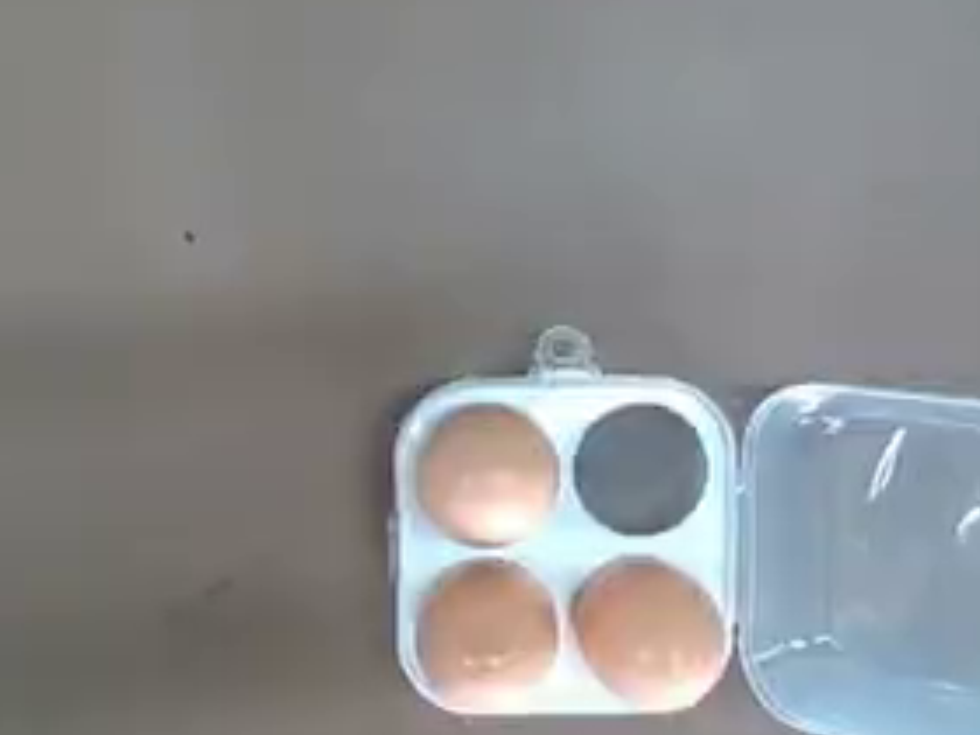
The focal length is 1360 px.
[request] If a scanner bar swept this photo starting at its right side, which would it pass over later, the brown egg at pixel (649, 628) or the lid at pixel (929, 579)?
[reply] The brown egg
[request] To slide the brown egg at pixel (649, 628) away from the lid, which way should I push it, right or left, from the camera's view?
[reply] Left
[request] Could the robot's hand more easily wrap fully around the lid than around the brown egg at pixel (649, 628)?
[reply] No
[request] If a camera's view just spans the lid, would the brown egg at pixel (649, 628) at that same distance fit inside it too?
[reply] Yes
